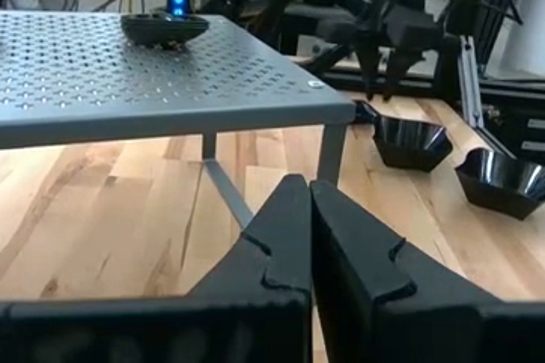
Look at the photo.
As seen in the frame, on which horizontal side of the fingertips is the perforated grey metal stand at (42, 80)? Left
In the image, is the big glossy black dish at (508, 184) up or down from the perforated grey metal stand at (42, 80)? Down
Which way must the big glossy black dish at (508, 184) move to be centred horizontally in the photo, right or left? Left
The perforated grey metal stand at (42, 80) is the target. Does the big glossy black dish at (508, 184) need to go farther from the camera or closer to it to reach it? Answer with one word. Closer
